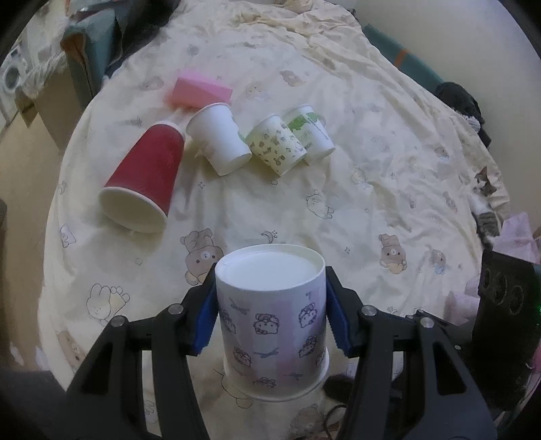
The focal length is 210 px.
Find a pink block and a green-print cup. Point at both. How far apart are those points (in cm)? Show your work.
Pink block: at (194, 89), depth ≈ 28.1 cm
Green-print cup: at (271, 141), depth ≈ 26.3 cm
Offset in the image plane ≈ 16.9 cm
Depth offset = 28.1 - 26.3 = 1.8 cm
Distance = √(offset in the image plane² + depth offset²) = √(16.9² + 1.8²) = 17.0 cm
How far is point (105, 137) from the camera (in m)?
0.206
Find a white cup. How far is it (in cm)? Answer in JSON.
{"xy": [213, 127], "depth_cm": 23.6}
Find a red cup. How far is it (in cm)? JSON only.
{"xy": [136, 196], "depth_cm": 16.0}
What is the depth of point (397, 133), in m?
0.456
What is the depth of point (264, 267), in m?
0.088
